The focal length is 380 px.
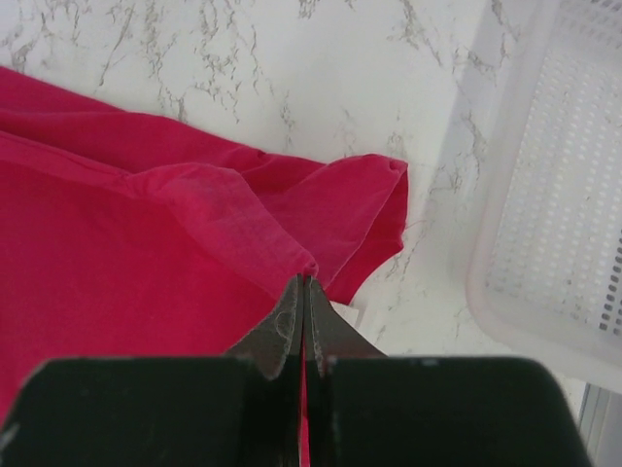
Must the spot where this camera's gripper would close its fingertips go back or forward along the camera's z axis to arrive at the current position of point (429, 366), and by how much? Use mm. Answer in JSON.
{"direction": "back", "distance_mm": 115}

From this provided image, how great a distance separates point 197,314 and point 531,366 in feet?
1.035

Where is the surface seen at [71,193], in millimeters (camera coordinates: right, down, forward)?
(-205, -36, 325)

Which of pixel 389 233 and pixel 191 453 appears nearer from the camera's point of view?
pixel 191 453

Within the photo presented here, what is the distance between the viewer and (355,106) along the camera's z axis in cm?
36.1

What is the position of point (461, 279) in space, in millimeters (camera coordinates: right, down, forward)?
(141, 42, 351)

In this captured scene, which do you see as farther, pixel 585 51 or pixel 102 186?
pixel 585 51

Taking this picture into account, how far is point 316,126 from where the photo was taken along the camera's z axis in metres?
0.355

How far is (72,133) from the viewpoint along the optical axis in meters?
0.318

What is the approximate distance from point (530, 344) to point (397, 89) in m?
0.251

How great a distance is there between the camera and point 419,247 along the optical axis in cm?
35.1

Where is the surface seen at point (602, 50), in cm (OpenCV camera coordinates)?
(29.6, -18.6, 38.1)

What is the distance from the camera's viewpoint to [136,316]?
31.8 cm

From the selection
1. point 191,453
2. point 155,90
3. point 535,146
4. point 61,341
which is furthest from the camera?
point 535,146

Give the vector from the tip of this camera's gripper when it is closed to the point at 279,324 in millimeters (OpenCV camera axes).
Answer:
(-6, 2, -52)

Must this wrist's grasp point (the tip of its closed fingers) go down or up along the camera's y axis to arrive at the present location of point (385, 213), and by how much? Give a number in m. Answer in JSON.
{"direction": "up", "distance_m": 0.039}

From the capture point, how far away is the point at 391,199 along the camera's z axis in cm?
33.7

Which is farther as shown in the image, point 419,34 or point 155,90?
point 419,34

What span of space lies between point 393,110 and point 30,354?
15.05 inches

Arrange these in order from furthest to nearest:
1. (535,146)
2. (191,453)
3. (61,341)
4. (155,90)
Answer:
(535,146)
(155,90)
(61,341)
(191,453)

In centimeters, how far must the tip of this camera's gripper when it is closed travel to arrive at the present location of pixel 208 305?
19.9

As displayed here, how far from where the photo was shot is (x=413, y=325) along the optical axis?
0.343 metres

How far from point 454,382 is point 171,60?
0.388 m

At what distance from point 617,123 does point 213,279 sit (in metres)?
0.430

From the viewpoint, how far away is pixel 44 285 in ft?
1.036

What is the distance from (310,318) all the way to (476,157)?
32.5cm

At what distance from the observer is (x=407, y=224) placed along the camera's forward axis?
353 millimetres
